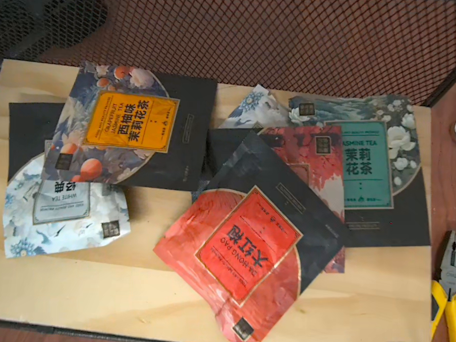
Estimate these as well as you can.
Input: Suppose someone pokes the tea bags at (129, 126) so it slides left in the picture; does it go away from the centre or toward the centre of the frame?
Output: away from the centre
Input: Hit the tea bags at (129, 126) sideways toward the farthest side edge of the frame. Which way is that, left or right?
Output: right
